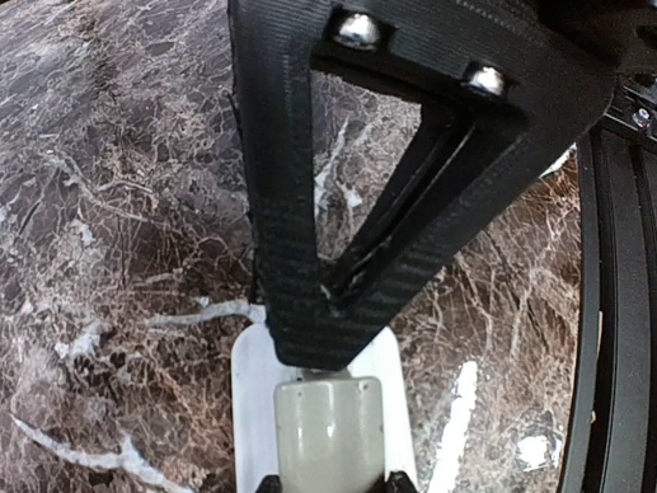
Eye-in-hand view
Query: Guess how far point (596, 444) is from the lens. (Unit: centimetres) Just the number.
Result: 13
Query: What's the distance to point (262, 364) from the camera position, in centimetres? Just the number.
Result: 13
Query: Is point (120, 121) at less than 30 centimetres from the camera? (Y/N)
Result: Y.
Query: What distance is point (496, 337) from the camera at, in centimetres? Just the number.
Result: 15
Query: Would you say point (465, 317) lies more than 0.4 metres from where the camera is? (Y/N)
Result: N.
